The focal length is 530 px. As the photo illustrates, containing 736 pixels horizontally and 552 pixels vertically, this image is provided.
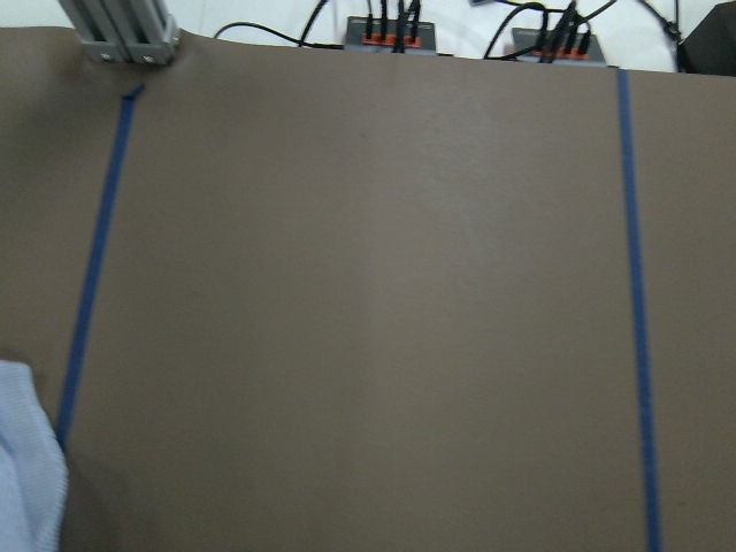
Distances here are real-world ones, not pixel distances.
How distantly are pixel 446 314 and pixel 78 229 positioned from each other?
27.4 centimetres

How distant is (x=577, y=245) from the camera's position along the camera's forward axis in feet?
1.331

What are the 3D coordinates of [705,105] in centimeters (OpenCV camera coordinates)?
(28.3, -14.3, 44.7)

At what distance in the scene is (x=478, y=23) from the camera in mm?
577

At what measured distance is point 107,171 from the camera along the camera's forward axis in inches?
15.74

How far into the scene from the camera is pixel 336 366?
370 millimetres

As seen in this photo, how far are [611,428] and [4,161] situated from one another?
0.483m

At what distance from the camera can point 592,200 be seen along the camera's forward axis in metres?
0.417

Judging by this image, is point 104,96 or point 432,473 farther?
point 104,96

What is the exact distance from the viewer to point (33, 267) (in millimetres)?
377

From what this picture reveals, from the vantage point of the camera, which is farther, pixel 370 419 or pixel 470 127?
pixel 470 127

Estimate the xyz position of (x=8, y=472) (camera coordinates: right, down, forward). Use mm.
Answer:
(-229, 125, 335)

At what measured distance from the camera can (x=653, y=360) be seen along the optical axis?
38.5 centimetres

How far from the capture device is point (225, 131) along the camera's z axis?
0.415 metres

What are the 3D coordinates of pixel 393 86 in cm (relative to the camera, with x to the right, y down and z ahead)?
(2.0, -15.3, 43.4)

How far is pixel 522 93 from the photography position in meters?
0.439

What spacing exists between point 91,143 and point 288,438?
10.54 inches

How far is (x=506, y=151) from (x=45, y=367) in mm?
371

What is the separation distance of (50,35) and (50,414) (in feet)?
0.982

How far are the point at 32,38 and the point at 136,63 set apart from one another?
0.088 m

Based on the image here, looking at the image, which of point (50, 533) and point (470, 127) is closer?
point (50, 533)
